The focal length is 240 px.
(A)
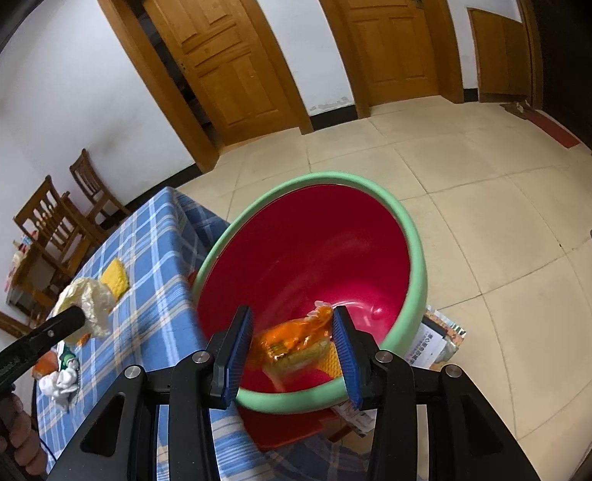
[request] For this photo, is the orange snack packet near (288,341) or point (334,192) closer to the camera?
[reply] orange snack packet near (288,341)
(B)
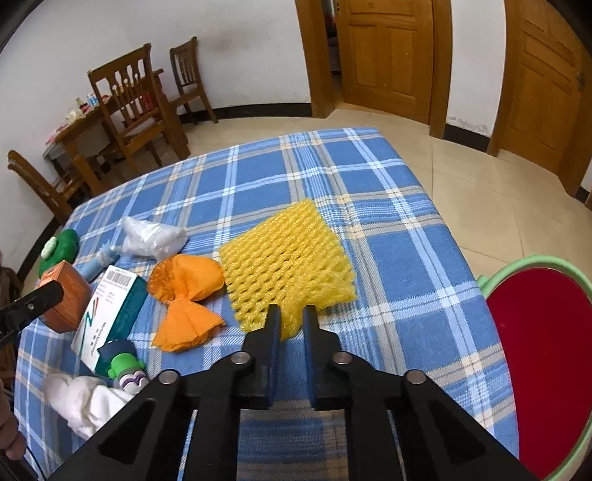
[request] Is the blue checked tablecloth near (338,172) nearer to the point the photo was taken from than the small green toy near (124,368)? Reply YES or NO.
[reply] NO
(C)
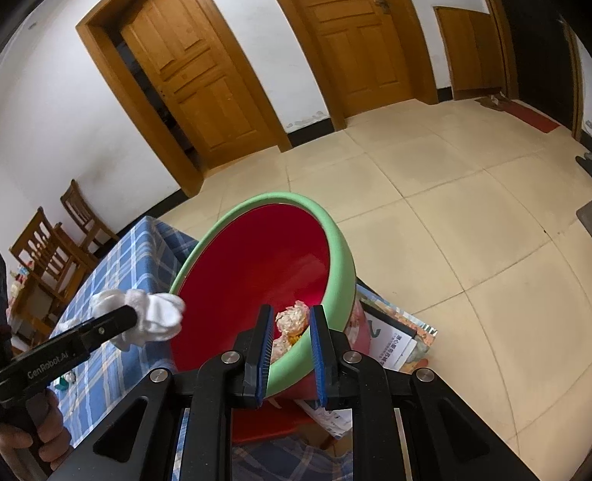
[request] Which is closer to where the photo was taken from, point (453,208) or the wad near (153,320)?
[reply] wad near (153,320)
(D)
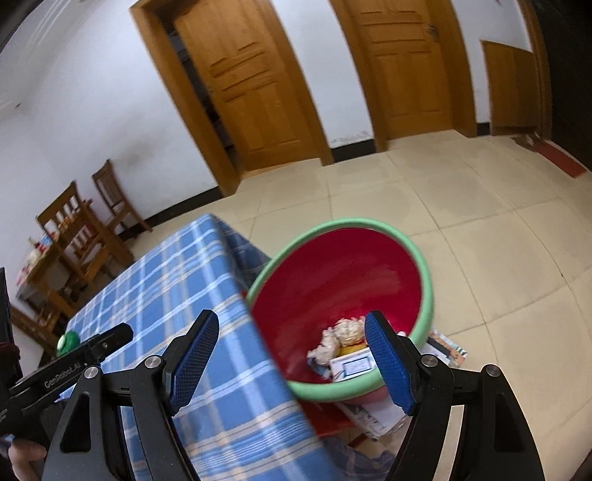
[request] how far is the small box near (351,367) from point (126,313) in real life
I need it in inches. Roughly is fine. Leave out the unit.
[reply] 17
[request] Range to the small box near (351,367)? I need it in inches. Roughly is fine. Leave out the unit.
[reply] 14
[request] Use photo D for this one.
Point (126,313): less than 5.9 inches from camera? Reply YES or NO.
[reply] NO
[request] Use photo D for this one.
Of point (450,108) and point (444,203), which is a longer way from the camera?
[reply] point (450,108)
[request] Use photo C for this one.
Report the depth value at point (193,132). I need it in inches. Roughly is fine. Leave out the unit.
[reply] 74
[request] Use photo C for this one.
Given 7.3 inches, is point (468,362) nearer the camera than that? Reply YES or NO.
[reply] NO
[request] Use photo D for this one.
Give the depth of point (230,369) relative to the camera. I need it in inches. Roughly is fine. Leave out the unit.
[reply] 8
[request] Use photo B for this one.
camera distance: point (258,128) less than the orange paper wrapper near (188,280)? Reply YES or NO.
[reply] NO
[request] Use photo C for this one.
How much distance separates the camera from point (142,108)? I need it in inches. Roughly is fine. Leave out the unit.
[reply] 54
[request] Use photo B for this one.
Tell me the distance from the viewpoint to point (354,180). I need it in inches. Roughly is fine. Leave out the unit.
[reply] 8
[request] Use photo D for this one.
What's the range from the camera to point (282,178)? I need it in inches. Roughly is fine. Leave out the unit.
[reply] 74
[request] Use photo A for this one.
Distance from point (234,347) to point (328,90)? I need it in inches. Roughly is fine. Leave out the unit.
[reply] 69
